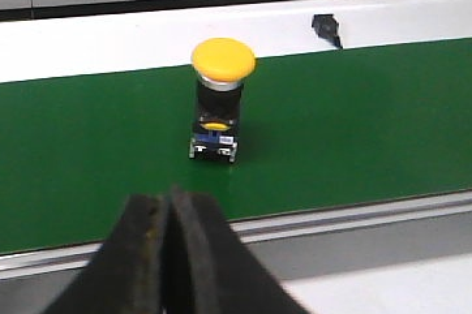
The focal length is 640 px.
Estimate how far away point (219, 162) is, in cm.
41.1
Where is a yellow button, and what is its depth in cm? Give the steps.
Pixel: (221, 59)
Opposite edges: (192, 59), (254, 59)
Size in the image = 254 − 192 = 62 px
True size ≈ 3.6 cm
Depth = focal length × true size ÷ size in the image = 640 × 3.6 ÷ 62 = 37.2 cm
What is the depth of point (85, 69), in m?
0.587
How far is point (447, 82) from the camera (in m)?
0.478
